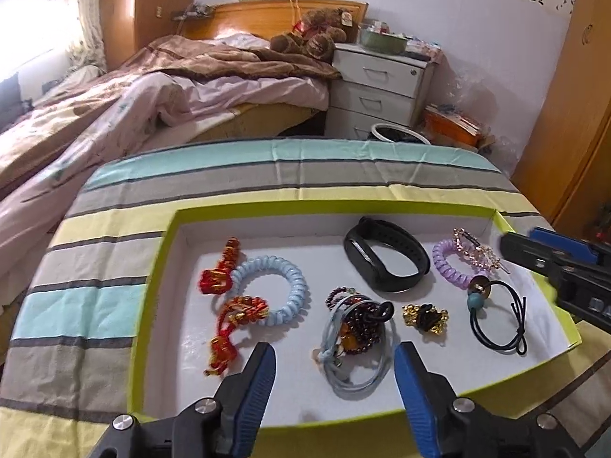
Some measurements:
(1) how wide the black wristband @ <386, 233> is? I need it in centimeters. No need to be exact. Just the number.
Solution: 6
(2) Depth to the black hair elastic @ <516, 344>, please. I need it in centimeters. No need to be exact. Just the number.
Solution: 18
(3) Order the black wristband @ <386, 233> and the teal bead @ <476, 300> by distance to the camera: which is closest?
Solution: teal bead
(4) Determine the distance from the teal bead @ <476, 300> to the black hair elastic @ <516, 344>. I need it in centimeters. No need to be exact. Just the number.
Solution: 5
